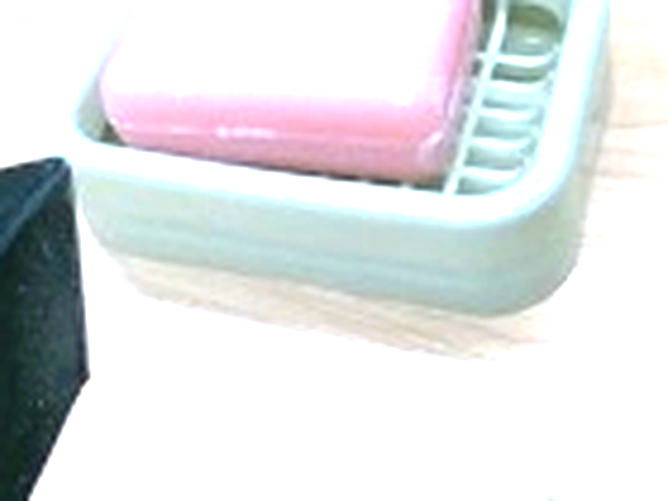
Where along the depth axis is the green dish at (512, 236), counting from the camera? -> roughly 0.205 metres
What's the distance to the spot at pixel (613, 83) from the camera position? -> roughly 0.254 metres
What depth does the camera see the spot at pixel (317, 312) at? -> roughly 0.233 metres
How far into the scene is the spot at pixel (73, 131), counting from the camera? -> roughly 0.234 metres
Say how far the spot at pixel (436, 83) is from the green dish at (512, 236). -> roughly 0.035 metres
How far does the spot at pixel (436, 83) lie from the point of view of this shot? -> roughly 0.211 metres
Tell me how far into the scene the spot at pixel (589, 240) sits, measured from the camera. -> roughly 0.231 metres
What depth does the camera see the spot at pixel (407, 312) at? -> roughly 0.229 metres
